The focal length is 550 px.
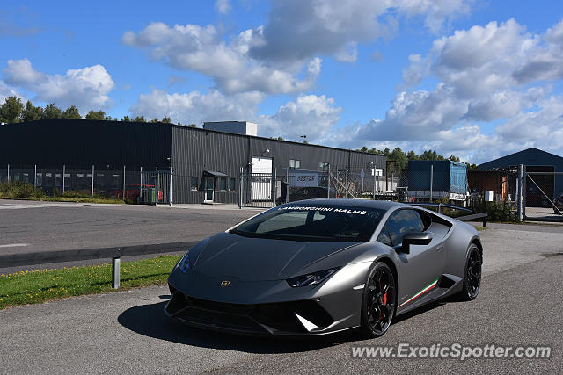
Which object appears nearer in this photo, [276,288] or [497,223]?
[276,288]

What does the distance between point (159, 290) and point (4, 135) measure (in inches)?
2061

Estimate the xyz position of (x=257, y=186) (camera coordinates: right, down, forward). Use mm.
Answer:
(-1998, -73, 45219)

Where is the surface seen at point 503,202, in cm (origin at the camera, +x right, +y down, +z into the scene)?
(1025, 69, 2527)

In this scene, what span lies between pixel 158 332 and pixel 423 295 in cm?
284

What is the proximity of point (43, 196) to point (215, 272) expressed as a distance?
135 feet

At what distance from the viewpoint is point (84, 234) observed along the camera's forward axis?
15367 mm

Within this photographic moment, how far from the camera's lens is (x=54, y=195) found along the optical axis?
43500 millimetres

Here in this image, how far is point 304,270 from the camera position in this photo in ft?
15.4

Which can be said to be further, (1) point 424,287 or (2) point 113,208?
(2) point 113,208

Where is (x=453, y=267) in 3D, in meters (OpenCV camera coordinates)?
(2.07, 0.97, 6.60)

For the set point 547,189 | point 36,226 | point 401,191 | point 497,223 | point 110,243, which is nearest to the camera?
point 110,243

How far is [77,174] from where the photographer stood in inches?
1735

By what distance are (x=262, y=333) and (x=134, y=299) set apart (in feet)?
8.74

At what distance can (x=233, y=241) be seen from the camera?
552 centimetres

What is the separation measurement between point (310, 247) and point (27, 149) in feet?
168

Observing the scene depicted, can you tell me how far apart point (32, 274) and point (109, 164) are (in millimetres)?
38086

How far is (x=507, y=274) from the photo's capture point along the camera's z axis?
30.2ft

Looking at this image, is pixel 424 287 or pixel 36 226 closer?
pixel 424 287

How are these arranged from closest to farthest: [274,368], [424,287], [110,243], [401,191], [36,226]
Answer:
[274,368]
[424,287]
[110,243]
[36,226]
[401,191]

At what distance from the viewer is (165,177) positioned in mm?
39531

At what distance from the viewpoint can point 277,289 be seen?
4.53 metres

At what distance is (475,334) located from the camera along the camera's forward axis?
208 inches
